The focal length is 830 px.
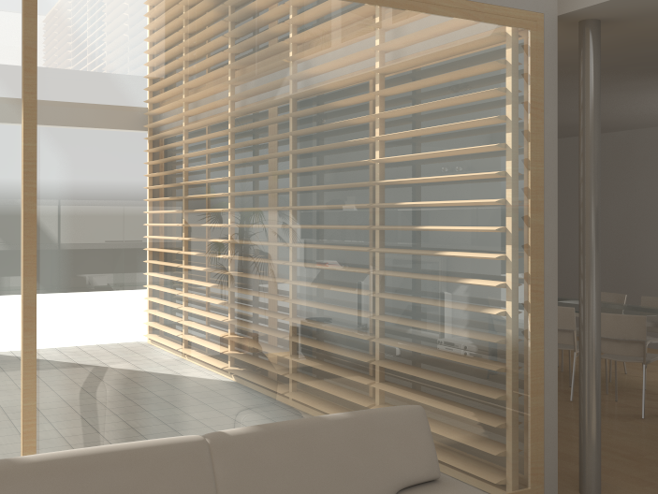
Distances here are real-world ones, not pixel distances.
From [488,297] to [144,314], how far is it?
1.81 meters

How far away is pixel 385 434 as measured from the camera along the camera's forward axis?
3067 mm

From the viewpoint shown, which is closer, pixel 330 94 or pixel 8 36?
pixel 8 36

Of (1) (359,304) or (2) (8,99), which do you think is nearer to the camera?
(2) (8,99)

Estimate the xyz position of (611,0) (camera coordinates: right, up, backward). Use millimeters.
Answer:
(1464, 1278, -4193)

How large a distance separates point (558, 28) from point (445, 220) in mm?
1529

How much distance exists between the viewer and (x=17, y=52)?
3.24 m

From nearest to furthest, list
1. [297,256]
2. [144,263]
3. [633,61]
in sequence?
[144,263] < [297,256] < [633,61]

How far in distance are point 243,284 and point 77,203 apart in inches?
31.1

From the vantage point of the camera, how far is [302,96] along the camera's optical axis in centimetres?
380

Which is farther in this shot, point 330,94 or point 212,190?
point 330,94

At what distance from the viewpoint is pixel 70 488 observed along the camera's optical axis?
2.54 metres

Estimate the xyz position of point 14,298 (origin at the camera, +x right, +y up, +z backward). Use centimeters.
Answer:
(-121, -20, -327)

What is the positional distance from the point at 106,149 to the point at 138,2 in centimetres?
63

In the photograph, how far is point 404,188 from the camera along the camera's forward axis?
4.08 metres

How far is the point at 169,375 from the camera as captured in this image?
3.54 meters

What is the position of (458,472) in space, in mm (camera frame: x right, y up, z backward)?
(664, -1155, -4277)

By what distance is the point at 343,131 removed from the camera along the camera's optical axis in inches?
154

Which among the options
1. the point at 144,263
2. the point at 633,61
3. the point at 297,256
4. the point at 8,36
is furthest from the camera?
the point at 633,61

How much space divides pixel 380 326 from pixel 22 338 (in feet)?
5.31

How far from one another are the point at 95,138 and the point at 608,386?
589 cm

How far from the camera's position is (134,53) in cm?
343

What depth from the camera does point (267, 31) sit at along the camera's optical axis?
146 inches
